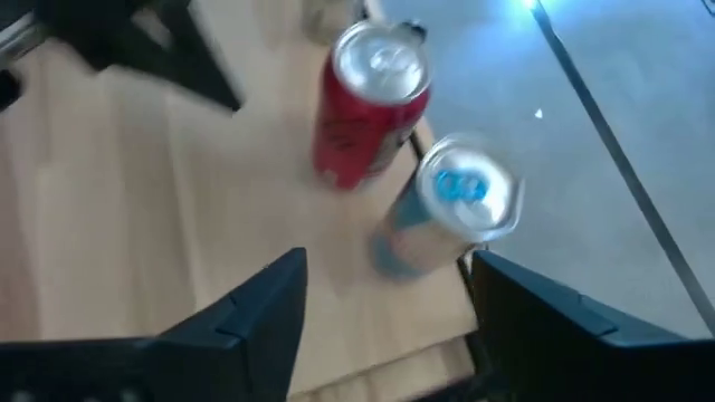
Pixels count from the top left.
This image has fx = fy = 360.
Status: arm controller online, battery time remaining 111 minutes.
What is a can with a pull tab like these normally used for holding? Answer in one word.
Drinks
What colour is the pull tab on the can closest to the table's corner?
Bright blue
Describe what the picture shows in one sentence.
Two drink cans, one red and one partly blue, stand near the corner of a light wooden table, with dark gripper fingers at the bottom of the view and a grey floor beyond.
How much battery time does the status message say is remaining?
111 minutes
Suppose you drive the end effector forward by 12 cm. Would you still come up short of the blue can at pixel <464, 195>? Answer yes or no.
no
